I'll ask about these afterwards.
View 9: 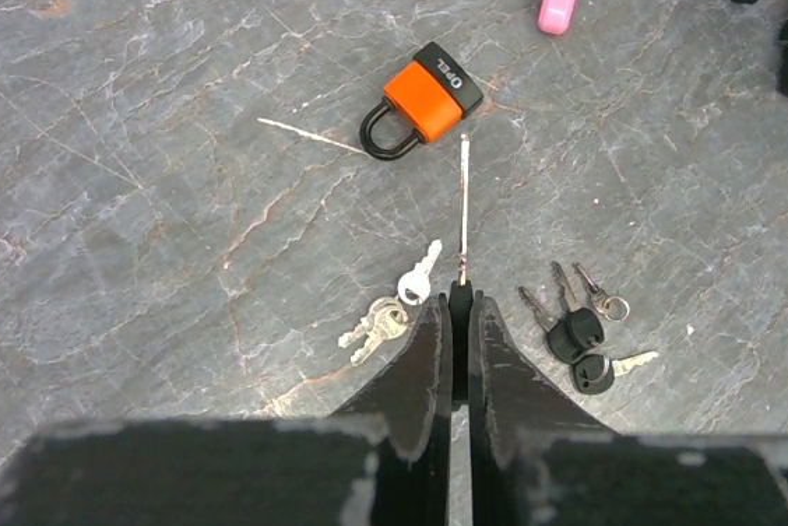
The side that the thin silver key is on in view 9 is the right.
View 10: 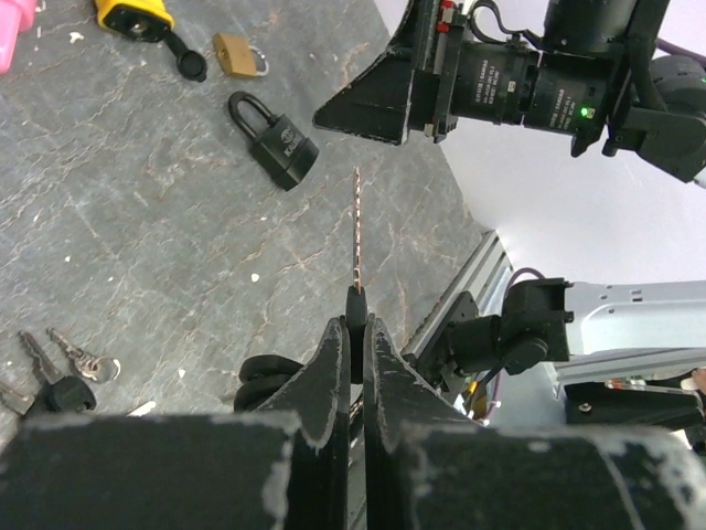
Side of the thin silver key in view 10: left.
